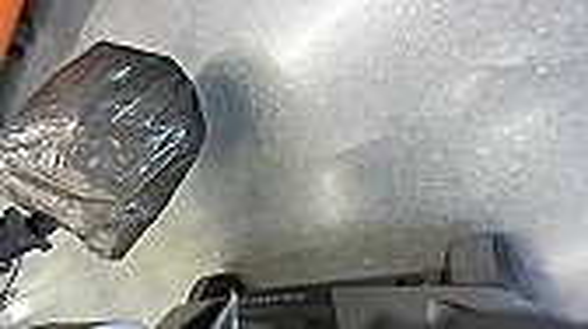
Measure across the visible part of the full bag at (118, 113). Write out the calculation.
Actual span ≈ 30.7 cm
Endpoints: (50, 218), (156, 57)
Span in pixels = √((156 - 50)² + (218 - 57)²) = 193 px
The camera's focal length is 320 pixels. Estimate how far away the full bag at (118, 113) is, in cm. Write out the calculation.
Depth = focal length × actual span / span in pixels = 320 × 30.7 / 193 = 50.9 cm
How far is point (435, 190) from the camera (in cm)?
50.0
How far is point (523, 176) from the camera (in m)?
0.435
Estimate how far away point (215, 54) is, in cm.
67.1
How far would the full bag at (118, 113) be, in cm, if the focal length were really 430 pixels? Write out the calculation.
Depth = focal length × actual span / span in pixels = 430 × 30.7 / 193 = 68.4 cm
